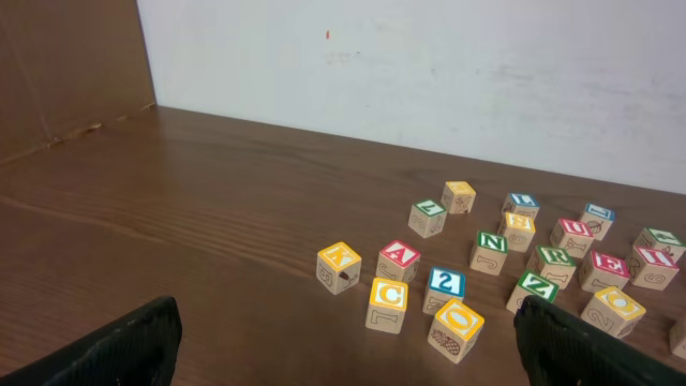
Operator: Depth of the point at (113,293) from the viewer?
A. 53.9 cm
B. 16.4 cm
C. 29.8 cm
Robot: C. 29.8 cm
Operator: Distance from camera to the point at (511,130) minus distance to the point at (430,371): what is it?
A. 54.4 cm
B. 30.4 cm
Robot: B. 30.4 cm
Operator: what depth is the point at (286,77) at
A. 61.2 cm
B. 121.9 cm
Robot: A. 61.2 cm
Operator: Please give distance of the point at (298,357) from the point at (122,272).
A. 18.6 cm
B. 13.2 cm
C. 9.3 cm
D. 26.3 cm
Robot: A. 18.6 cm
Operator: Report the point-to-point distance between the point at (286,77) and the point at (113,293).
A. 88.3 cm
B. 43.8 cm
Robot: B. 43.8 cm
Operator: Straight-line distance, the point at (430,371) to the point at (511,130)?
A. 70.9 cm
B. 43.7 cm
Robot: B. 43.7 cm
